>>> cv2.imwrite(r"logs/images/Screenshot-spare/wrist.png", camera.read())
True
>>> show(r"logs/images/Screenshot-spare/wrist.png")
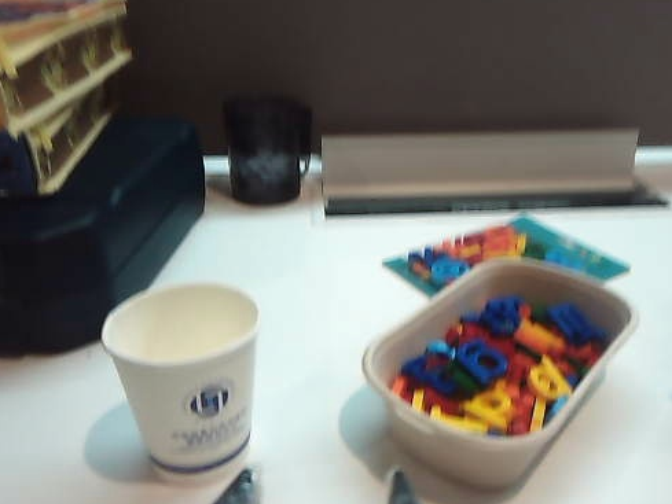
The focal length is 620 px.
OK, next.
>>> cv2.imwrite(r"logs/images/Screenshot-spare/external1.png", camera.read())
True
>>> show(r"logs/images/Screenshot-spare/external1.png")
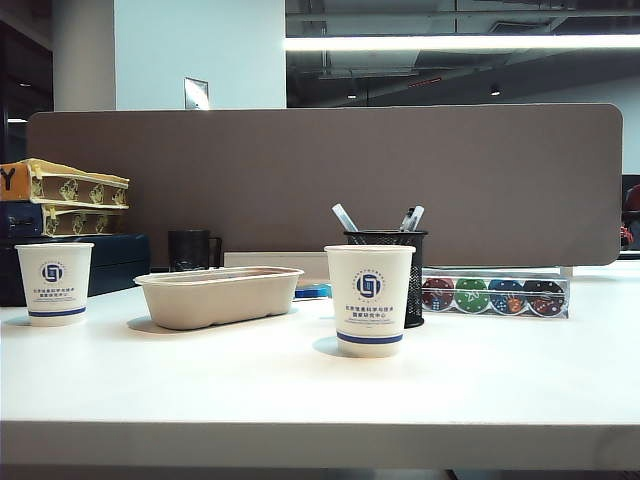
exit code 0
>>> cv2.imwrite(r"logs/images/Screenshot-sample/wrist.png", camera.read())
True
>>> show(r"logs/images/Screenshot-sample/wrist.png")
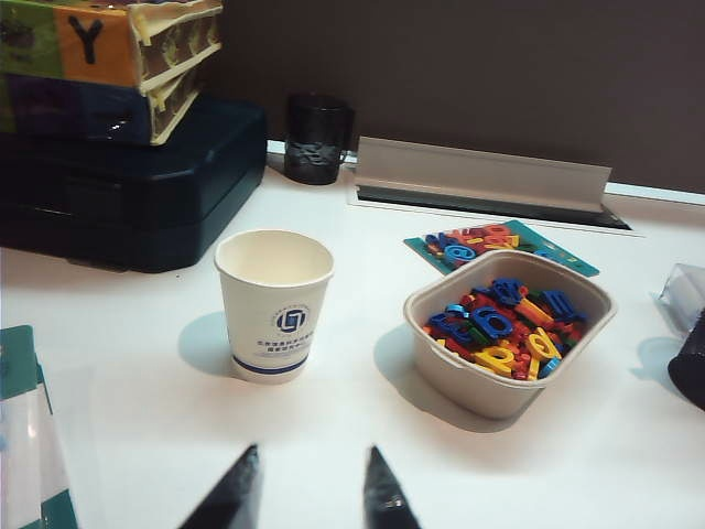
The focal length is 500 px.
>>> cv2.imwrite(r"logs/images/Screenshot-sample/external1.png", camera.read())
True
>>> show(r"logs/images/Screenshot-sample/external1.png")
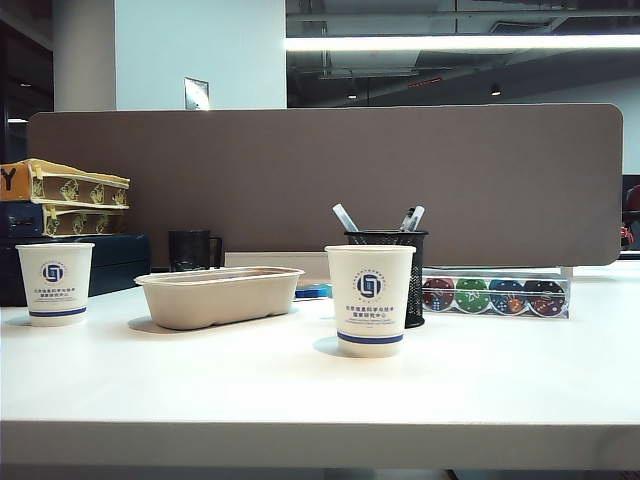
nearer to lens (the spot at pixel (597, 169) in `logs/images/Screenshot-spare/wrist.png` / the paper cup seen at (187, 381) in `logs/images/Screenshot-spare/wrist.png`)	The paper cup seen at (187, 381) in `logs/images/Screenshot-spare/wrist.png`
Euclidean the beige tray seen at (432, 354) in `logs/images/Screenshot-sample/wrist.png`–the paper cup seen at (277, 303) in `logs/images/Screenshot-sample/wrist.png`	11 cm
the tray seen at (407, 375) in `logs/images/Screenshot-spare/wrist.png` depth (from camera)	37 cm
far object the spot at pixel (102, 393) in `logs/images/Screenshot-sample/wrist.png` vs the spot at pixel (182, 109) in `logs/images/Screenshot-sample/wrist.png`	The spot at pixel (182, 109) in `logs/images/Screenshot-sample/wrist.png`
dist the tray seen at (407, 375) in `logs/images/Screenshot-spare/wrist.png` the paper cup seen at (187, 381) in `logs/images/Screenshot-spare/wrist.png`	13 cm
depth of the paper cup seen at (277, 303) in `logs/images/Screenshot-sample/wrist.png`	29 cm
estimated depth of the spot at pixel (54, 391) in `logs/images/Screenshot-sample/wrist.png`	31 cm
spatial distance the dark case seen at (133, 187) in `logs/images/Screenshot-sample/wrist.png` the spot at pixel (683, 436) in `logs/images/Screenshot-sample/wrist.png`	44 cm
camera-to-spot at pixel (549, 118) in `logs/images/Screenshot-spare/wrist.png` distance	72 cm
